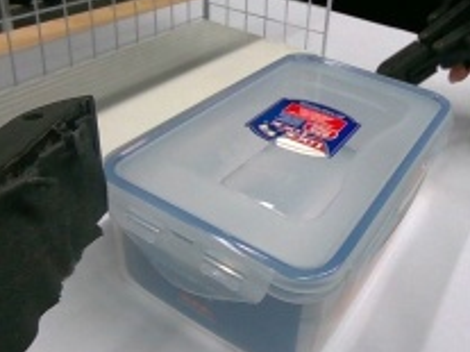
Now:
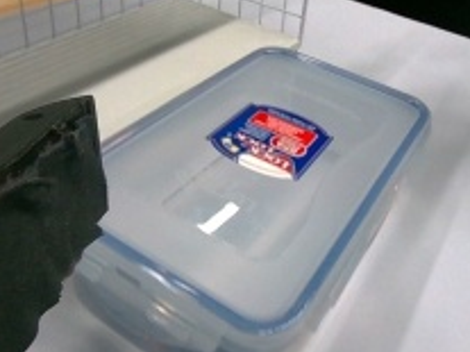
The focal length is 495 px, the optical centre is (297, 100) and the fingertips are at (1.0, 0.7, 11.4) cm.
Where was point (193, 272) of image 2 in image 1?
[241, 230]
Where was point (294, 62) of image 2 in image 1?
[320, 66]
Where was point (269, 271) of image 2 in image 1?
[310, 229]
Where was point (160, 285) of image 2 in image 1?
[211, 240]
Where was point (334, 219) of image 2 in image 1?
[367, 189]
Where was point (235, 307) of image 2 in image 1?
[281, 258]
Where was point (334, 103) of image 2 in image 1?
[360, 97]
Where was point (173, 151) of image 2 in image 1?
[216, 135]
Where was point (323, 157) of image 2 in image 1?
[353, 140]
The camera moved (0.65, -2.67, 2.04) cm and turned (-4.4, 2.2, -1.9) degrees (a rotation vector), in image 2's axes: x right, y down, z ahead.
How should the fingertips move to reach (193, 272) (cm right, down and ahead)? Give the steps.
In image 1: (241, 230)
Lens distortion: small
Without the rotation = (241, 230) rotated by (4.4, -2.2, 1.9) degrees = (219, 188)
Shift in y = 188 - 272 = -84 px
Pixels from centre = 188 - 100 = 88 px
Depth = (focal length * move down - pixels from centre * move ahead) / shift = (495 * (-2.67) - 88 * 2.04) / (-84) = (-1321.65 - 179.52) / (-84) = -1501.17 / (-84) = 17.9 cm
Right of the camera = (x - centre x) * depth / focal length = (193 - 297) * 17.9 / 495 = -3.8 cm
Down from the camera = (y - centre y) * depth / focal length = (272 - 100) * 17.9 / 495 = 6.2 cm
Offset = (right, down, depth) - fingertips = (-3.8, 6.2, 17.9) - (1.0, 0.7, 11.4) = (-4.8, 5.5, 6.5) cm
Between the fingers? no
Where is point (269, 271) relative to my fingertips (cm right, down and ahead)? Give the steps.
In image 1: (310, 229)
Lens distortion: small
Without the rotation = (310, 229) rotated by (4.4, -2.2, 1.9) degrees = (287, 189)
Shift in y = 189 - 271 = -82 px
Pixels from centre = 189 - 100 = 89 px
Depth = (focal length * move down - pixels from centre * move ahead) / shift = (495 * (-2.67) - 89 * 2.04) / (-82) = (-1321.65 - 181.56) / (-82) = -1503.21 / (-82) = 18.3 cm
Right of the camera = (x - centre x) * depth / focal length = (269 - 297) * 18.3 / 495 = -1.0 cm
Down from the camera = (y - centre y) * depth / focal length = (271 - 100) * 18.3 / 495 = 6.3 cm
Offset = (right, down, depth) - fingertips = (-1.0, 6.3, 18.3) - (1.0, 0.7, 11.4) = (-2.0, 5.6, 6.9) cm
Between the fingers? no
